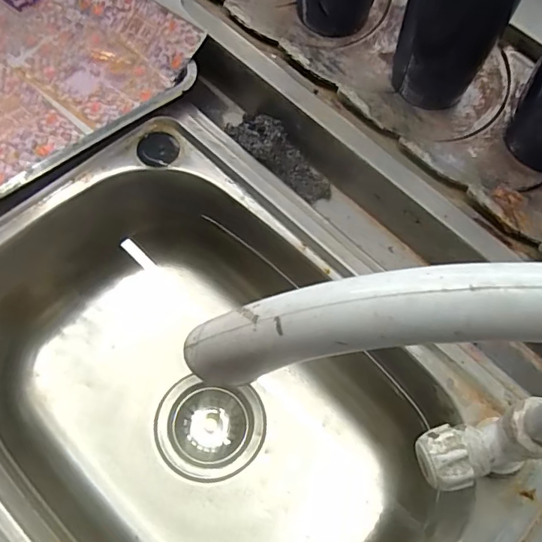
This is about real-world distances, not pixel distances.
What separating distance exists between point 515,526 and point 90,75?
0.539 m

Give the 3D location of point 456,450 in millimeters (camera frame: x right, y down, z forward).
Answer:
(122, 117, 325)

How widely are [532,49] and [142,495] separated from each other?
59.0cm

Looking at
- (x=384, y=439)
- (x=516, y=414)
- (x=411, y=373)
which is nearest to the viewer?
(x=516, y=414)

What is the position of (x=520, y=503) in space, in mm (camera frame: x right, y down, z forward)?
(185, 172, 365)

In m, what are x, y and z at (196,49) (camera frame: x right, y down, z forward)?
(-0.071, -0.214, 0.515)

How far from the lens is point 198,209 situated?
0.508m

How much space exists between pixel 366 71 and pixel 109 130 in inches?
9.85

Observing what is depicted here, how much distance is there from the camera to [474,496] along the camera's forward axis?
37.1cm

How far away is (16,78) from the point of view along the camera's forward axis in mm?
514

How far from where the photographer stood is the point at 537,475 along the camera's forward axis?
375 millimetres

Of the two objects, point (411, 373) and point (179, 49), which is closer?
point (411, 373)

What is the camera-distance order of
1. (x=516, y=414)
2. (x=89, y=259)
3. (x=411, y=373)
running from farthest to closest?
(x=89, y=259) → (x=411, y=373) → (x=516, y=414)

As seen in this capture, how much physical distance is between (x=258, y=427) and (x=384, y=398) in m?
0.132

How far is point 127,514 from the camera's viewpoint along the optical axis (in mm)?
466

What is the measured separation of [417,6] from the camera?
46.0cm

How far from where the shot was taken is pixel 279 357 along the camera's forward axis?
14.8 centimetres

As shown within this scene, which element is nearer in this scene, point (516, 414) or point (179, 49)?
point (516, 414)

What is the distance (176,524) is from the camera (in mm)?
467

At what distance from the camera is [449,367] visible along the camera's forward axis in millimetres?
411

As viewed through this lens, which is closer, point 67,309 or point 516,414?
point 516,414

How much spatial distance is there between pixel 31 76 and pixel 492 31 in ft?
1.389

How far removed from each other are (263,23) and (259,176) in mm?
165
